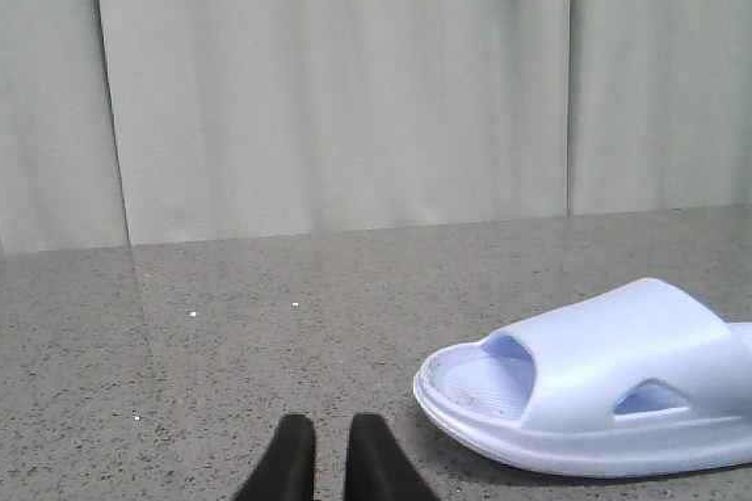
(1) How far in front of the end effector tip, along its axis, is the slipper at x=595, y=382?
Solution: 13.0 cm
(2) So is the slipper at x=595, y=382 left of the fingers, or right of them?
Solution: right
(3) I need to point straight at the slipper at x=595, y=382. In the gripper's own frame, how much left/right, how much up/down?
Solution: 10.7 cm right / 5.9 cm down
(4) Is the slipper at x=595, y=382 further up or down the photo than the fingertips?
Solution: up
